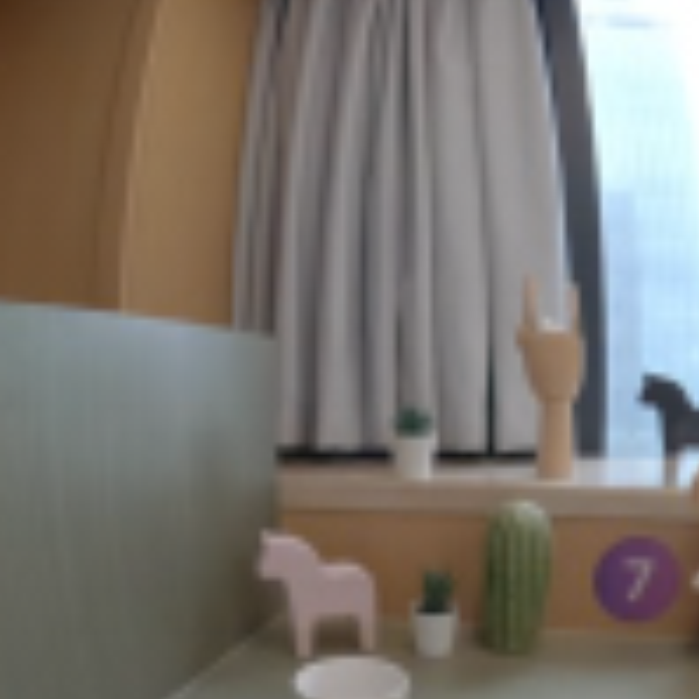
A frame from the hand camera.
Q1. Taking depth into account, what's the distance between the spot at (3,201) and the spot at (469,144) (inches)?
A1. 37.0in.

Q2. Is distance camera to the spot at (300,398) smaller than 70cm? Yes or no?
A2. No.

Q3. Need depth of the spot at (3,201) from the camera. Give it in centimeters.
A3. 112.8cm.

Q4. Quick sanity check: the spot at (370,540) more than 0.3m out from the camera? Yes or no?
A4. Yes.

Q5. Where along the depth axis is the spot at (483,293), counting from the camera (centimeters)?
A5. 109.0cm.

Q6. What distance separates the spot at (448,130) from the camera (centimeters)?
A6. 114.6cm.

